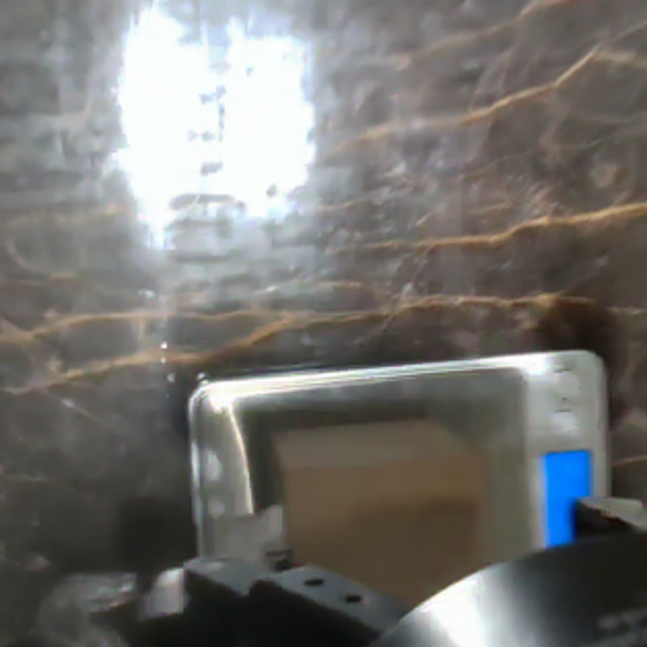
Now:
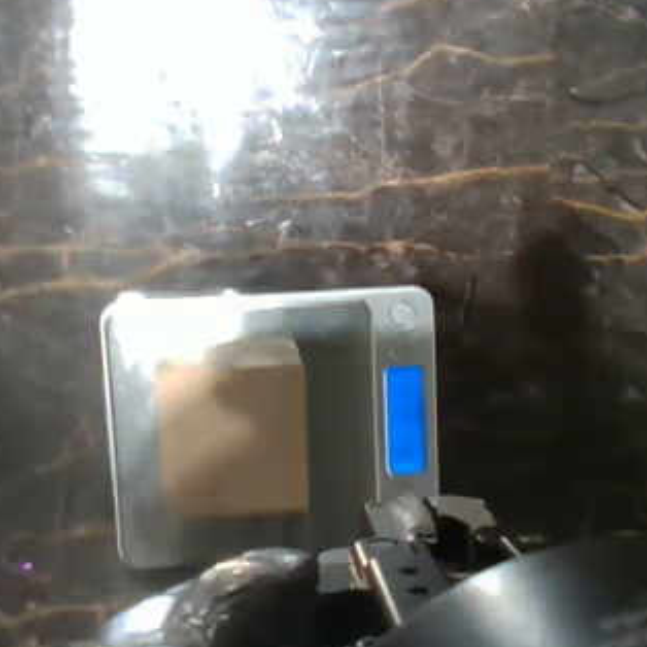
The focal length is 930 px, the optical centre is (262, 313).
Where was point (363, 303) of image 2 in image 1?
[517, 372]
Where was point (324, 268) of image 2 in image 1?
[458, 330]
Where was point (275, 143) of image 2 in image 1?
[396, 177]
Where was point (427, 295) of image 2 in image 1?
[595, 362]
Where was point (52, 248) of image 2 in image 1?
[126, 315]
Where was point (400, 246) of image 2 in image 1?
[552, 299]
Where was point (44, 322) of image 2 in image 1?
[117, 406]
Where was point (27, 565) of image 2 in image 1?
out of view
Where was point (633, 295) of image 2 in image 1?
out of view
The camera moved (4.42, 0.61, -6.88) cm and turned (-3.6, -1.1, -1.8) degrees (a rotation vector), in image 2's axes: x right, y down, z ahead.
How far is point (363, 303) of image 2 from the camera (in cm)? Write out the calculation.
Match in image 1: (517, 372)
Lens distortion: small
Corrected for the turn = (517, 372) rotated by (3.6, 1.1, 1.8) degrees = (535, 322)
Disparity in x = 535 - 363 = 172 px
Pixels from centre = 535 - 262 = 273 px
Depth = (focal length · move right - pixels from centre · move ahead) / disparity = (930 · 4.42 - 273 · (-6.88)) / 172 = (4110.6 - (-1878.24)) / 172 = 5988.84 / 172 = 34.8 cm
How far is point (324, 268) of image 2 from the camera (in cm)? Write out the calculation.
Match in image 1: (458, 330)
Lens distortion: small
Corrected for the turn = (458, 330) rotated by (3.6, 1.1, 1.8) degrees = (477, 278)
Disparity in x = 477 - 324 = 153 px
Pixels from centre = 477 - 262 = 215 px
Depth = (focal length · move right - pixels from centre · move ahead) / disparity = (930 · 4.42 - 215 · (-6.88)) / 153 = (4110.6 - (-1479.2)) / 153 = 5589.8 / 153 = 36.5 cm
